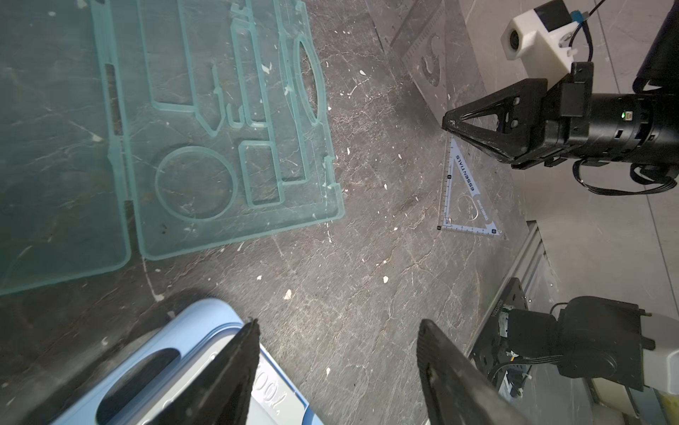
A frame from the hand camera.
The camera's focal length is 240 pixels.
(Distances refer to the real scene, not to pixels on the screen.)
Query: distance pixel (x=149, y=49) and pixel (x=355, y=137)
No need to be exact. Spell it out.
Result: eighteen centimetres
Query: how far away is pixel (x=355, y=137) from the camera in this shot
No need to be exact. Spell it out.
Result: twenty-six centimetres
Query: what is distance of pixel (x=133, y=63) to the camera
No need to be exact. Spell it out.
Result: fifteen centimetres
Query: Less than 8 centimetres from the camera: is that where pixel (x=149, y=49) is? Reply YES or NO.
Result: NO
Query: Quick sanity check: pixel (x=485, y=288) more than 54 centimetres out from the camera? Reply YES or NO.
Result: NO
Query: Along the viewing direction, how far away is pixel (x=335, y=394)? No need to be exact. Spell it out.
Result: twenty centimetres
Query: What's the range from the camera to pixel (x=207, y=401)? No need to be exact. Spell it out.
Result: six centimetres
Query: What's the distance between pixel (x=85, y=273) and pixel (x=485, y=288)? No need to be exact. Spell it out.
Result: forty-six centimetres
